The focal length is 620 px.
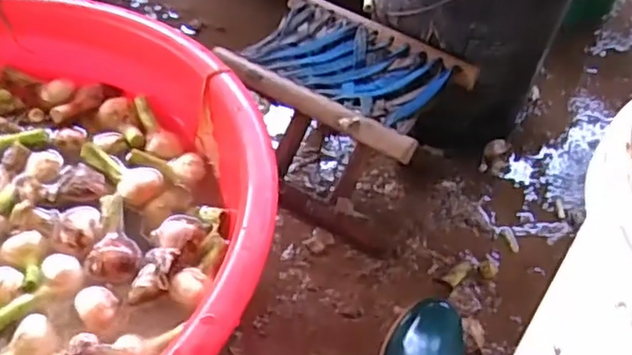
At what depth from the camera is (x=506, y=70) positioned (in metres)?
0.83

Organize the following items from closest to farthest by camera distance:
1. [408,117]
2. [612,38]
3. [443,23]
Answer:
1. [408,117]
2. [443,23]
3. [612,38]

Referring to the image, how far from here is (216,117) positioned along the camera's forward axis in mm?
695

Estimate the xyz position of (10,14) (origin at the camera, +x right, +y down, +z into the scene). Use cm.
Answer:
(-38.5, -20.5, 77.7)

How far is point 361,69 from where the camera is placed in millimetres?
780

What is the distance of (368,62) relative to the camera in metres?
0.79

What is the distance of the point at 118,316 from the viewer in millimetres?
580

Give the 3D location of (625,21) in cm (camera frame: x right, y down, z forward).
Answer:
(59.9, -30.4, 119.7)

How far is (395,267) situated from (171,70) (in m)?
0.39

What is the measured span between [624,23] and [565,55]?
0.20 m

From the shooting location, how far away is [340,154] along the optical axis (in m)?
0.89

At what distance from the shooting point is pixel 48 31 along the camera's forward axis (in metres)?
0.79

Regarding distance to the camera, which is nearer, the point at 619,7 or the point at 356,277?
the point at 356,277

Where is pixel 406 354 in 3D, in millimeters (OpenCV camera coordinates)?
(91, 178, 619)

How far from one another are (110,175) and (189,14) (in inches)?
19.81

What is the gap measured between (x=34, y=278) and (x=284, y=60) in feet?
1.24

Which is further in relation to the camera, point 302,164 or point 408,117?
point 302,164

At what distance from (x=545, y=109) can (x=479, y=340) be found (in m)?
0.46

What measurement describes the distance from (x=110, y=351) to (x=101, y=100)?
1.144 feet

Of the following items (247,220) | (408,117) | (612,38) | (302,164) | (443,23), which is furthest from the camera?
(612,38)

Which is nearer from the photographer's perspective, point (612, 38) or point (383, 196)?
point (383, 196)

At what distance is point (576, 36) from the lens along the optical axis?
1107mm

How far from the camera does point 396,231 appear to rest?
80.4 cm
